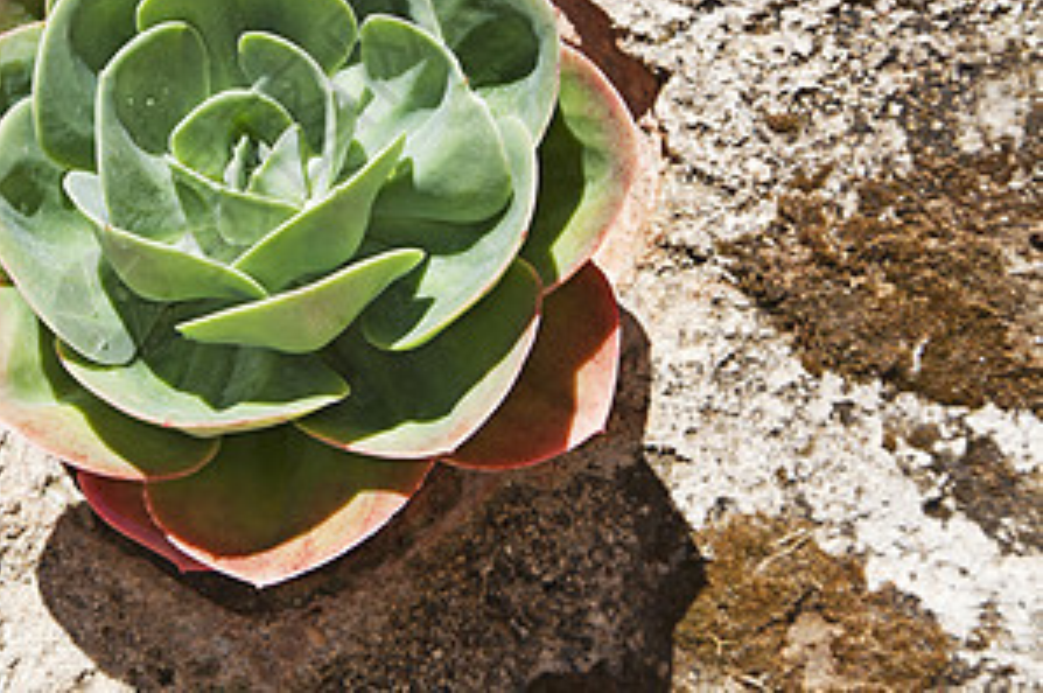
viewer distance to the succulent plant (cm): 33.6
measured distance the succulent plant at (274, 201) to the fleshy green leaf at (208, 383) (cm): 4.0
